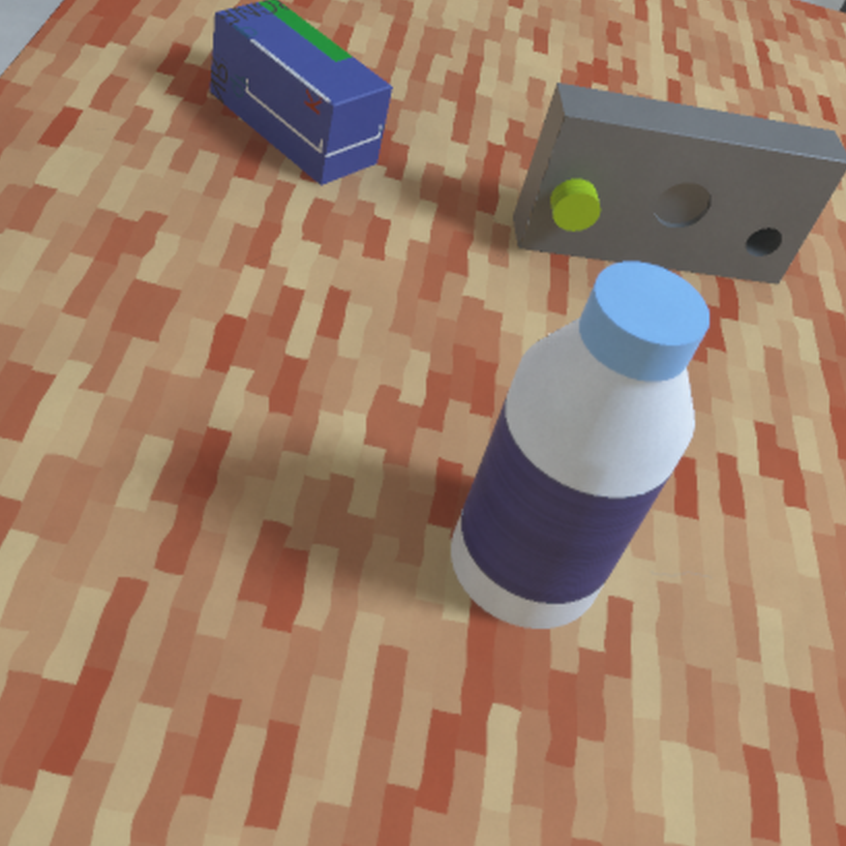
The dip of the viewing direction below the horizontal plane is 48°.
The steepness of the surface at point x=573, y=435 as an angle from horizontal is 62°.
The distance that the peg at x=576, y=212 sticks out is 10 millimetres.
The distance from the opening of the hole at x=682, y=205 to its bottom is 3 millimetres.
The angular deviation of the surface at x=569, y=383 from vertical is 28°.
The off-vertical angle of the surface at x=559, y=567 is 0°.
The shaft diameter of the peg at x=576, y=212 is 20 millimetres.
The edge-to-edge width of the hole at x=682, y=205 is 24 millimetres.
